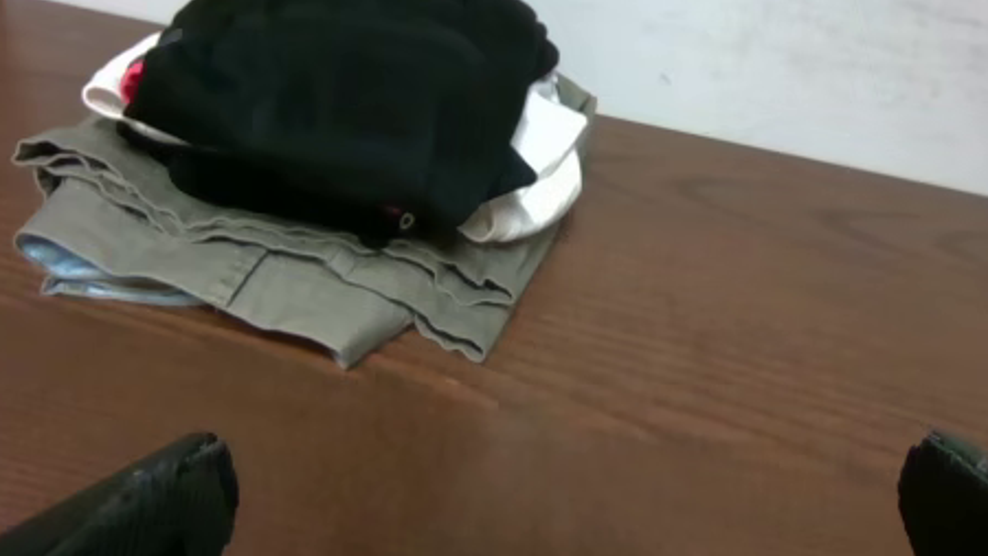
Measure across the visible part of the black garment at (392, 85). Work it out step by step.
Real span ≈ 18.3 cm
Edge pixels: (165, 35), (519, 113)
Span in the image = √((519 − 165)² + (113 − 35)²) = 362 px
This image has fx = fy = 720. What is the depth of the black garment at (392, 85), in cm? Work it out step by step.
Distance = focal length × real span / span in the image = 720 × 18.3 / 362 = 36.4 cm
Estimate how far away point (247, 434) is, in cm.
28.4
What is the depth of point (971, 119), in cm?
58.0
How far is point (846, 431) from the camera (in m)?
0.345
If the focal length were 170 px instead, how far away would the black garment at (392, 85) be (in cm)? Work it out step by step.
Distance = focal length × real span / span in the image = 170 × 18.3 / 362 = 8.6 cm
